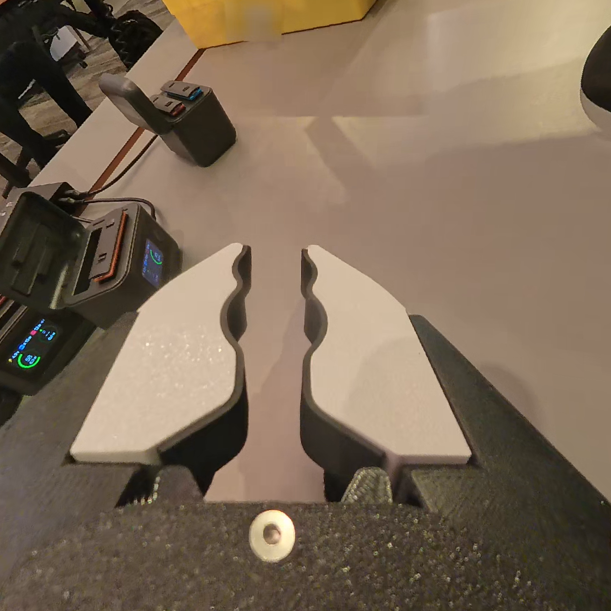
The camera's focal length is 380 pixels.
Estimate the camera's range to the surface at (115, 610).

1.7 inches

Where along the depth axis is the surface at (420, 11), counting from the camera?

12.9 inches

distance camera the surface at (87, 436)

2.5 inches

